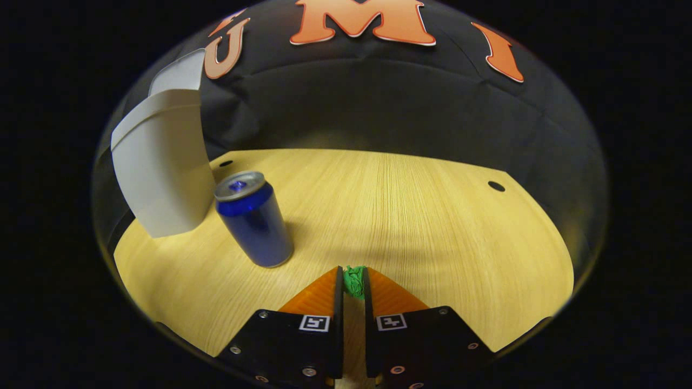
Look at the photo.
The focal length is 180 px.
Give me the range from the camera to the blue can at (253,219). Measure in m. Estimated at 0.132 m.
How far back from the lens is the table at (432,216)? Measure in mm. The table at (432,216) sits about 260 mm away.
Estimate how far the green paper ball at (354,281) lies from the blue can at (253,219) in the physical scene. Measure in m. Around 0.104 m, point to point.
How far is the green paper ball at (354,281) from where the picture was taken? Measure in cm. Depth: 12.8 cm.
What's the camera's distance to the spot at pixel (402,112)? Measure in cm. I'd say 35.9 cm.
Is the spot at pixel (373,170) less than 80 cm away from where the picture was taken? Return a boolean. True
